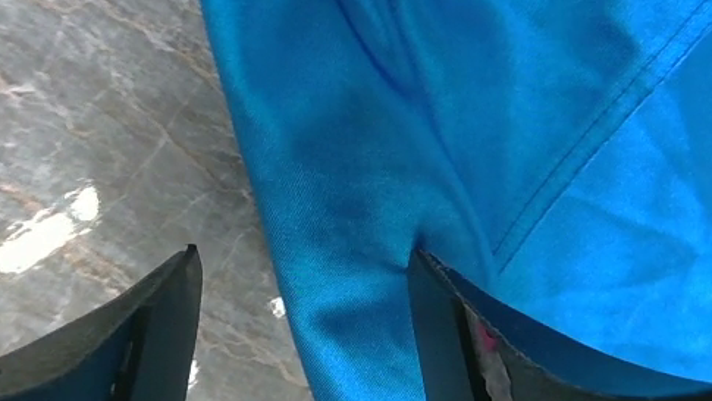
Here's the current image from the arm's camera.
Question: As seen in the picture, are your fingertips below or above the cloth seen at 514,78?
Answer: Below

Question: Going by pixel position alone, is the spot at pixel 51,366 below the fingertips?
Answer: Yes

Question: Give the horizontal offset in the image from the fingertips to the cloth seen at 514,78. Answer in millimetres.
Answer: Right by 56 mm

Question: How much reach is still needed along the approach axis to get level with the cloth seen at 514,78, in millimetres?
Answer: Approximately 39 mm

